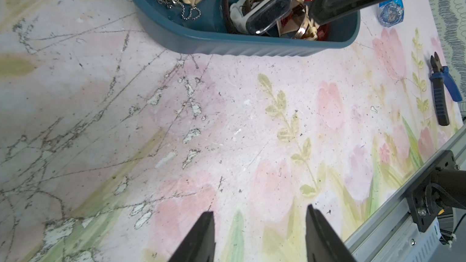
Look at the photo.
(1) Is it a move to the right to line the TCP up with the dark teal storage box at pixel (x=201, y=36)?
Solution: no
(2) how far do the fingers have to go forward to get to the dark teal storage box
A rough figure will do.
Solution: approximately 9 centimeters
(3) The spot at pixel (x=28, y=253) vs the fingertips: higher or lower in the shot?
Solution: lower
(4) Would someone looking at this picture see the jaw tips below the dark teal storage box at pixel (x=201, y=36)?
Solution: yes
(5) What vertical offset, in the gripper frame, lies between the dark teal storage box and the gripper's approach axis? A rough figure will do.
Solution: 6 centimeters up
